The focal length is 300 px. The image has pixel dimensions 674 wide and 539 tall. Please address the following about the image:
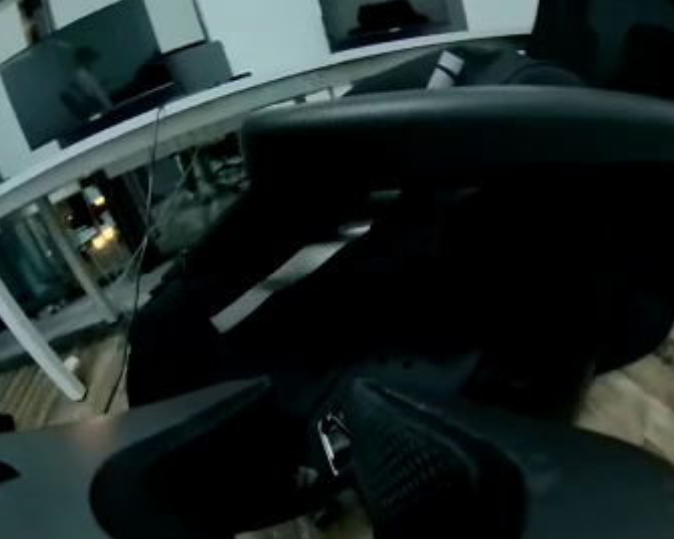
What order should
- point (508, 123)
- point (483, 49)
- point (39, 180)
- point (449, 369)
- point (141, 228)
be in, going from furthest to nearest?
point (141, 228)
point (39, 180)
point (483, 49)
point (449, 369)
point (508, 123)

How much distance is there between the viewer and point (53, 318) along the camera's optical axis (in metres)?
1.411

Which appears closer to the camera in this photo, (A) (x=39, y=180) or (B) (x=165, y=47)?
(A) (x=39, y=180)

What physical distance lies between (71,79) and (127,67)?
231mm

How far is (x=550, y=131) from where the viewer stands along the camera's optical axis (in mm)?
74

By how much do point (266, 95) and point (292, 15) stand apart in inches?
33.43

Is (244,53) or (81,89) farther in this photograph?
(244,53)

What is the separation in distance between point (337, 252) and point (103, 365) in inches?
53.42

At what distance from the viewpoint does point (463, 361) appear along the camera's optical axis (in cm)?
15.1

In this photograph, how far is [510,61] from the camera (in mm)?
243

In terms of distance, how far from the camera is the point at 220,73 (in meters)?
1.041

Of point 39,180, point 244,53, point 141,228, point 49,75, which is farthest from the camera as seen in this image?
point 141,228

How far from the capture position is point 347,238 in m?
0.310

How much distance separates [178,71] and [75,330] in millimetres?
1423

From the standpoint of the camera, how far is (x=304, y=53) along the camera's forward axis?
1.209 m

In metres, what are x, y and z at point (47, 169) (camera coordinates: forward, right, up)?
(0.562, -0.751, 0.236)

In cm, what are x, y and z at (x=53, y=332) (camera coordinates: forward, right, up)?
(130.3, -156.5, -41.3)

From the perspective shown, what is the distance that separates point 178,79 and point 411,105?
1.327 meters

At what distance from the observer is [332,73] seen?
0.706 m

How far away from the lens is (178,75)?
0.977 m

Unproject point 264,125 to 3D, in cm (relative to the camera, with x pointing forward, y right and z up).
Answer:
(9.3, -2.4, 4.8)

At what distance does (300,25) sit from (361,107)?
152.9 centimetres

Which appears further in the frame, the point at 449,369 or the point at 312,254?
the point at 312,254
